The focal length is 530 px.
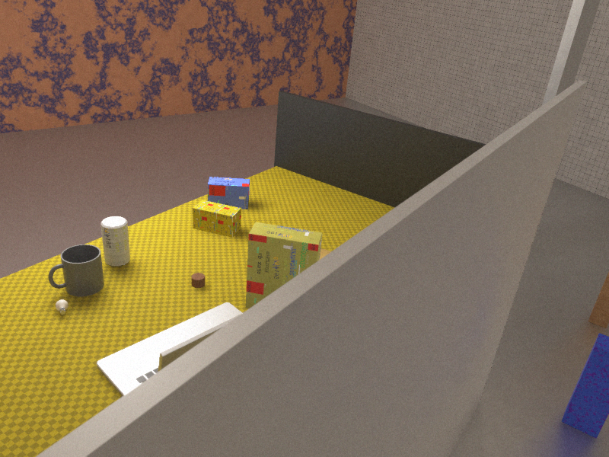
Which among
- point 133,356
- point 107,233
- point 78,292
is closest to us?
point 133,356

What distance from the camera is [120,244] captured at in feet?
4.526

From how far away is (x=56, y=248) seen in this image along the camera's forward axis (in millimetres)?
2671

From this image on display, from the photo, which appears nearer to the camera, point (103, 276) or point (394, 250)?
point (394, 250)

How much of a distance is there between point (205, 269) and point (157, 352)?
0.356 m

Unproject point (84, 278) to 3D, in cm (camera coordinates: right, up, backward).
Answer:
(-52.8, -11.9, -126.1)

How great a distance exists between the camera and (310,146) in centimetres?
202.2

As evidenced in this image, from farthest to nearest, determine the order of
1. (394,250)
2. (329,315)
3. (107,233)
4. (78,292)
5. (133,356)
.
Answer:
(107,233), (78,292), (133,356), (394,250), (329,315)

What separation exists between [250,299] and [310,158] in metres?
0.893

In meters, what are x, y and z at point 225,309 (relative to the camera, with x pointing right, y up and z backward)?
(-0.190, -0.195, -1.266)

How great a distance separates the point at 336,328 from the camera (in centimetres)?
52.3

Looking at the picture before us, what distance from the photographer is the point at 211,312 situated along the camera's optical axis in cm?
125.1

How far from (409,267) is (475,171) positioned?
20.9cm

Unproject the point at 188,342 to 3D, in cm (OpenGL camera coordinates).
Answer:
(-18.8, -18.4, -85.2)

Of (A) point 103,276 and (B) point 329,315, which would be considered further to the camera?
(A) point 103,276

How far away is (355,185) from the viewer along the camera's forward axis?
77.28 inches

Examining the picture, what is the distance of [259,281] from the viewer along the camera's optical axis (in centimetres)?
125.4

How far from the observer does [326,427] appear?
598 mm

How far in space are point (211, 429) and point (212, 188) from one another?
1.403 metres

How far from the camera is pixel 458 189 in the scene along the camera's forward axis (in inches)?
28.45

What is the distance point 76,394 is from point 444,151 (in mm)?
1275

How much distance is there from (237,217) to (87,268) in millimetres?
485
